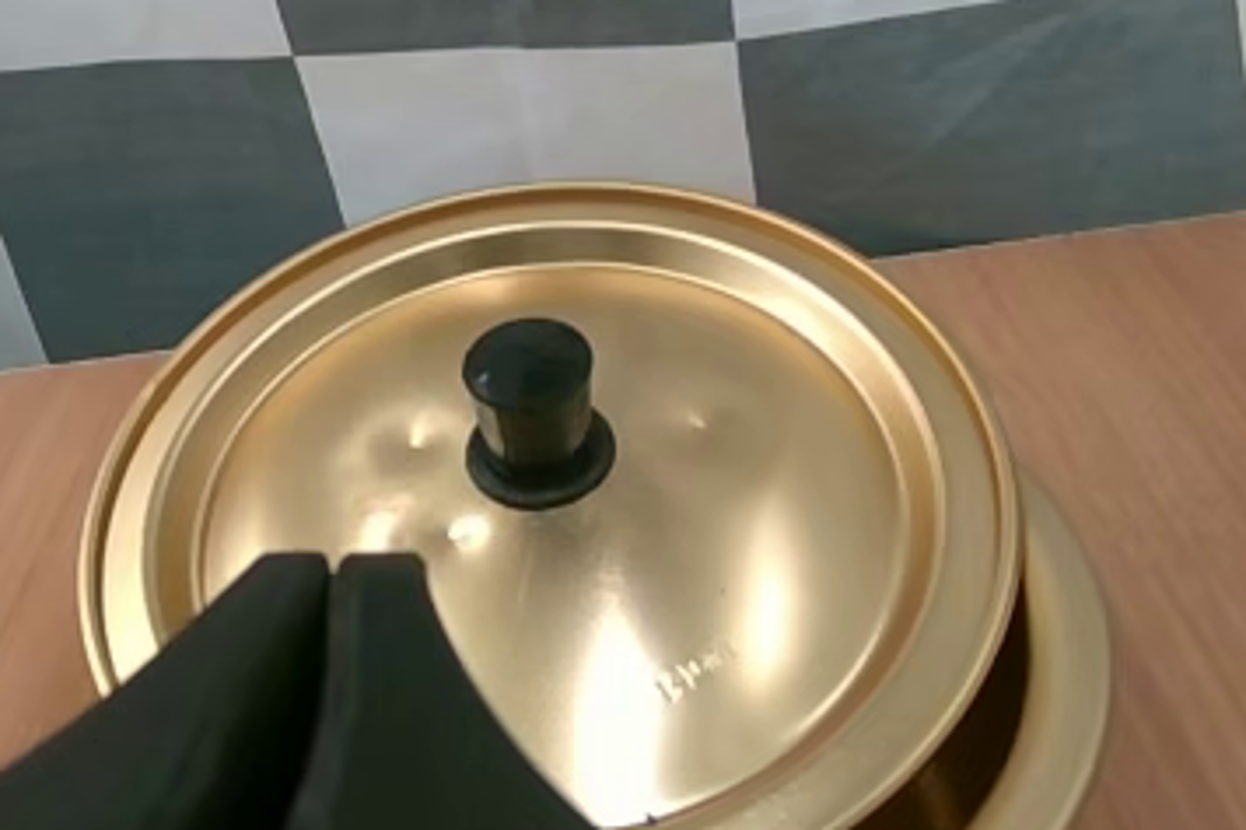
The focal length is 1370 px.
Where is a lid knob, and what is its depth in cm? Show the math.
Pixel: (544, 450)
Opposite edges: (509, 324), (554, 505)
Apparent size = sqrt((554 - 509)^2 + (505 - 324)^2) = 187 px
Actual size: about 3.3 cm
Distance from the camera = focal length * actual size / apparent size = 1370 * 3.3 / 187 = 24.2 cm
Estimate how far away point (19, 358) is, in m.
0.60
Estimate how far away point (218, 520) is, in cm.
26.6
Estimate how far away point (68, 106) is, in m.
0.53
